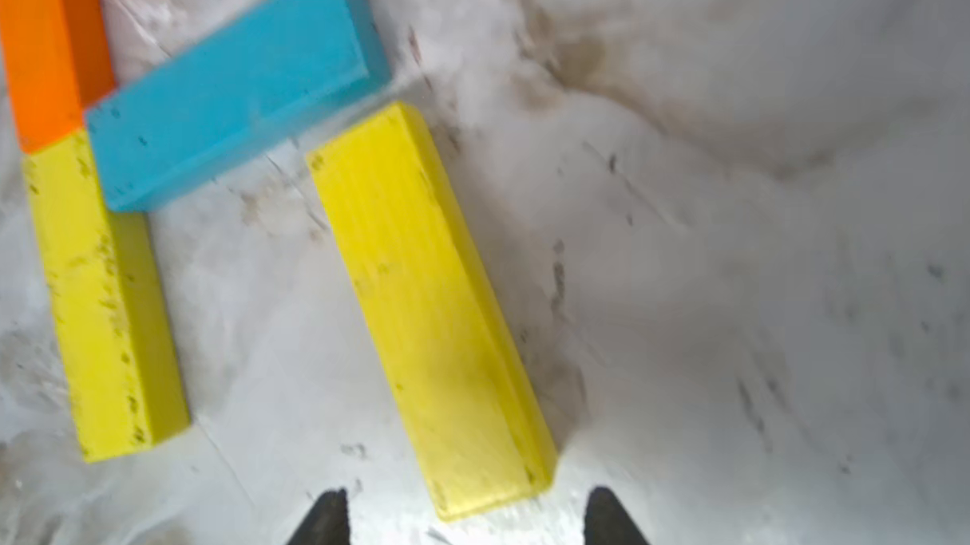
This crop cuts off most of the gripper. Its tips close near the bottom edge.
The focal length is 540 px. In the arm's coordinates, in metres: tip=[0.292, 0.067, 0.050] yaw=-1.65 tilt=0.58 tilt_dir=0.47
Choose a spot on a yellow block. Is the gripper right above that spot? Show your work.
Yellow block: pixel (481, 439)
Spot straight below the gripper: (507, 461)
Gap right in the picture ≈ -0.006 m
Gap up in the picture ≈ 0.005 m
Picture right, in the arm's axes = (cos(yaw), sin(yaw)) = (cos(-1.65), sin(-1.65)) = (-0.079, -0.997)
Picture up, in the arm's axes = (-sin(yaw), cos(yaw)) = (0.997, -0.079)
Move = gap right * picture right + gap up * picture up = -0.006 * (-0.079, -0.997) + 0.005 * (0.997, -0.079) = (0.005, 0.006) m
Target = tip + move = (0.292, 0.067) + (0.005, 0.006) = (0.297, 0.073) m
Distance to move = sqrt(0.005^2 + 0.006^2) = 0.008 m
Lined up (within 0.02 m)? 0.008 < 0.02, so yes
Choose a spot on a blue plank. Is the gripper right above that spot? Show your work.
Blue plank: pixel (294, 63)
Spot straight below the gripper: (507, 461)
Gap right in the picture ≈ -0.054 m
Gap up in the picture ≈ 0.087 m
Picture right, in the arm's axes = (cos(yaw), sin(yaw)) = (cos(-1.65), sin(-1.65)) = (-0.079, -0.997)
Picture up, in the arm's axes = (-sin(yaw), cos(yaw)) = (0.997, -0.079)
Move = gap right * picture right + gap up * picture up = -0.054 * (-0.079, -0.997) + 0.087 * (0.997, -0.079) = (0.091, 0.047) m
Target = tip + move = (0.292, 0.067) + (0.091, 0.047) = (0.383, 0.114) m
Distance to move = sqrt(0.091^2 + 0.047^2) = 0.102 m
Lined up (within 0.02 m)? 0.102 >= 0.02, so no
